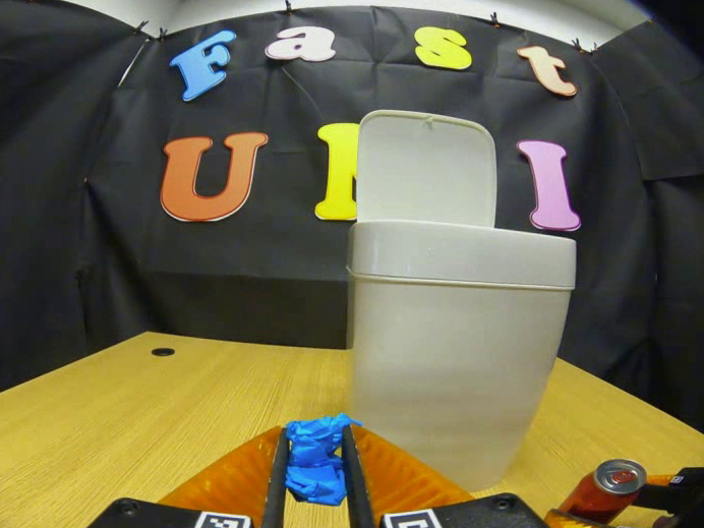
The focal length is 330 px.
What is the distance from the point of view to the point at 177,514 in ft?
0.17

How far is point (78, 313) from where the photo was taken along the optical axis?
0.66 metres

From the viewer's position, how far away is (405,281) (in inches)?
8.12

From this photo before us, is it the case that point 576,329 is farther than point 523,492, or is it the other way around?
point 576,329

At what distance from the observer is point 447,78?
2.673 ft

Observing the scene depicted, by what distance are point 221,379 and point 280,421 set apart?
163 mm

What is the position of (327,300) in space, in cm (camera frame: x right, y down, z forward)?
(-5.6, 9.4, 73.5)

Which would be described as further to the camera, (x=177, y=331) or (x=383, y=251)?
(x=177, y=331)

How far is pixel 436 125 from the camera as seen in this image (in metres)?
0.38

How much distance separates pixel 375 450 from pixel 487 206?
0.38 metres

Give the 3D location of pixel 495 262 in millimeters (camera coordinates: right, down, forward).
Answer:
(97, -3, 204)

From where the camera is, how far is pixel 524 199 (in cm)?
75.2

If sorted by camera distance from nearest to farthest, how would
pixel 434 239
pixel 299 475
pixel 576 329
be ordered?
pixel 299 475
pixel 434 239
pixel 576 329

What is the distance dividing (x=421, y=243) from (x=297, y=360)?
484mm

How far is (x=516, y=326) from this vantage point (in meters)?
0.21

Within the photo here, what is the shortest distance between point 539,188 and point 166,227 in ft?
3.18

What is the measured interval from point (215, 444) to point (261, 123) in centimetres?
82.3

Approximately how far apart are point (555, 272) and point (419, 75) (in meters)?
0.89

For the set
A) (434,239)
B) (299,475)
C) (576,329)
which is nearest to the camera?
(299,475)

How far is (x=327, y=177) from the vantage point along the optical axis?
0.77 m

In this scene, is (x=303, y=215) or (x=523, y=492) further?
(x=303, y=215)

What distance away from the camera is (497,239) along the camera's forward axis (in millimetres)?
203

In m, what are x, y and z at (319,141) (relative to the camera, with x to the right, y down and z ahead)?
(-0.074, -0.357, 0.780)
